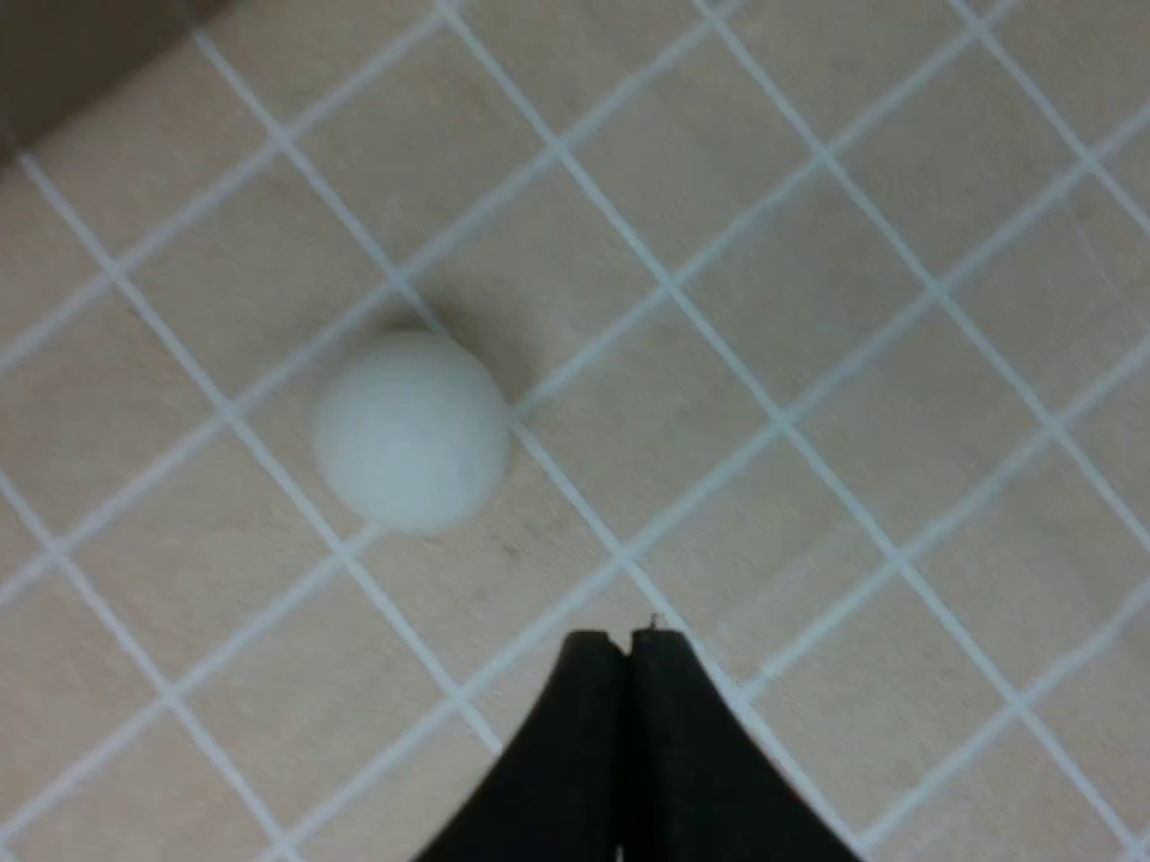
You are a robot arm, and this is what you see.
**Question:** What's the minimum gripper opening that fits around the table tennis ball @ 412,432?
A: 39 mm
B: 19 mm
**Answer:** A

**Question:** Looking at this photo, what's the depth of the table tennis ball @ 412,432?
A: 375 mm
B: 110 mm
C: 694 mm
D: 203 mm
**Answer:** D

